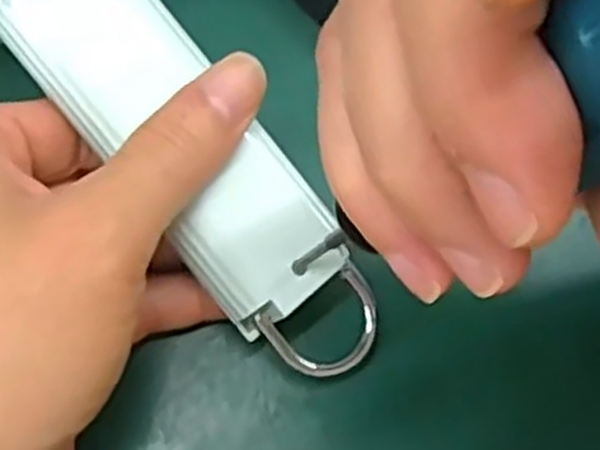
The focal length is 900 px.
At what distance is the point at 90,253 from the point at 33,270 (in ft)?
0.04

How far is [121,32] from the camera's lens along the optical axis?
0.24 metres

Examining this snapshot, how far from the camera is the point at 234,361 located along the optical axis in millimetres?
271

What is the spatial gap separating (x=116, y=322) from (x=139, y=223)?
0.077 feet

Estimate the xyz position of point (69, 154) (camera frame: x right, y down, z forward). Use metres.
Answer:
(-0.064, -0.020, 0.246)

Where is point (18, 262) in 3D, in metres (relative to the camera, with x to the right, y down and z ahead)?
(-0.060, 0.008, 0.188)

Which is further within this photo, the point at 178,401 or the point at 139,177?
the point at 178,401

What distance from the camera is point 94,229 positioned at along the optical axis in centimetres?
19.7

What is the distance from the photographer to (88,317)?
0.634ft

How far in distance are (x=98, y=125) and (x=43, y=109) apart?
1.6 centimetres

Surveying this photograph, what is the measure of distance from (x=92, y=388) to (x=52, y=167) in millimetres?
73

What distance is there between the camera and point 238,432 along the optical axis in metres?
0.26

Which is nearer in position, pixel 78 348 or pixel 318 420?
pixel 78 348

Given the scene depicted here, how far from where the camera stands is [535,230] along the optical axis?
0.391 ft

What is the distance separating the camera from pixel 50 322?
0.616 feet

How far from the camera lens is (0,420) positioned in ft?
0.59

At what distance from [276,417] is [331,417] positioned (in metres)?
0.02

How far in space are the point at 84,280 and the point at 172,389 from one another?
0.08m

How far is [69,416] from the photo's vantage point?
0.629 feet

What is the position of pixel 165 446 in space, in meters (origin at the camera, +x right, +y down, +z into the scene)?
(-0.039, 0.065, 0.262)
